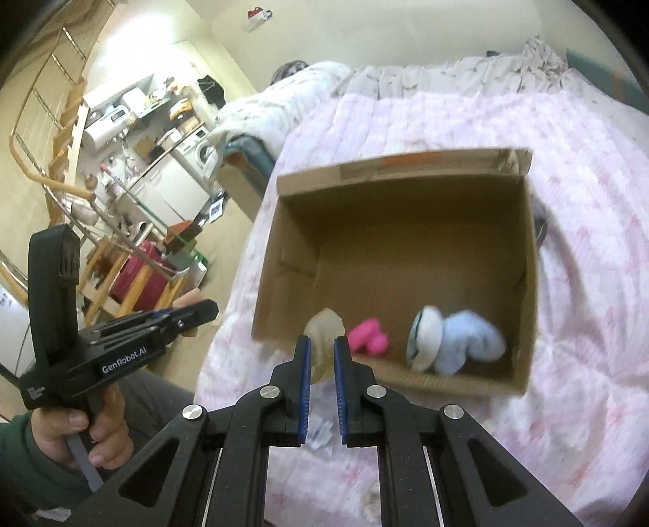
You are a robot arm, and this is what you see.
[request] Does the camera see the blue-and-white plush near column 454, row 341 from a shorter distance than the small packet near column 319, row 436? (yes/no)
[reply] Yes.
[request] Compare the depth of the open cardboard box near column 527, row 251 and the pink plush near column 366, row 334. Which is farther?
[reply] The pink plush, it's more distant.
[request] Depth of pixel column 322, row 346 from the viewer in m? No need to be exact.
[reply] 0.14 meters or so.
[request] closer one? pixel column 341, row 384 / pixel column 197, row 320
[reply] Pixel column 341, row 384 is the nearer one.
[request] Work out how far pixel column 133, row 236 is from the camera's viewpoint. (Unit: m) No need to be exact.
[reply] Approximately 1.88 meters.
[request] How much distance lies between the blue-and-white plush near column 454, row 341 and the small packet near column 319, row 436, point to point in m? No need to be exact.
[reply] They're about 0.18 meters apart.
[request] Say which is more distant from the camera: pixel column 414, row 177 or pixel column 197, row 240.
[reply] Farther: pixel column 197, row 240
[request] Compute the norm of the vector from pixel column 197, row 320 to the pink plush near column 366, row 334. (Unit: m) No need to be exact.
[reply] About 0.18 meters apart.
